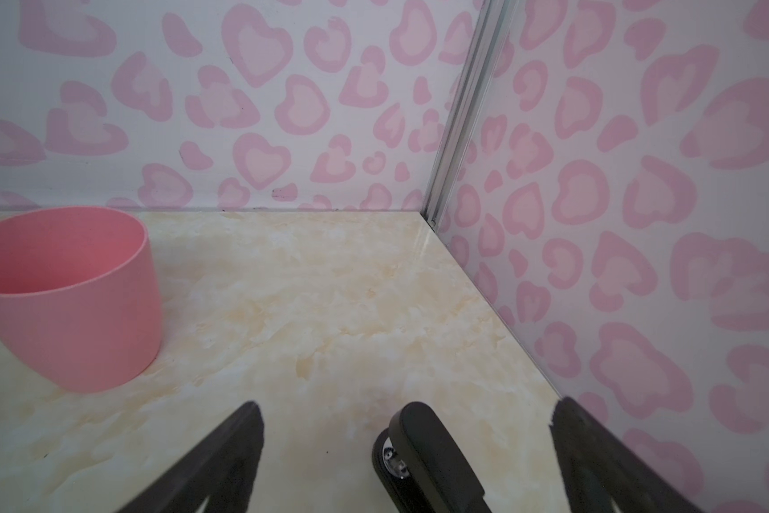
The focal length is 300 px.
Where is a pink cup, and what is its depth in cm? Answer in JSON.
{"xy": [71, 300], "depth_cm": 15.9}
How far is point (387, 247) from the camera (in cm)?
43.3
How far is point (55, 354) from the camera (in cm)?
17.5
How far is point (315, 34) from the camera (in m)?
0.365
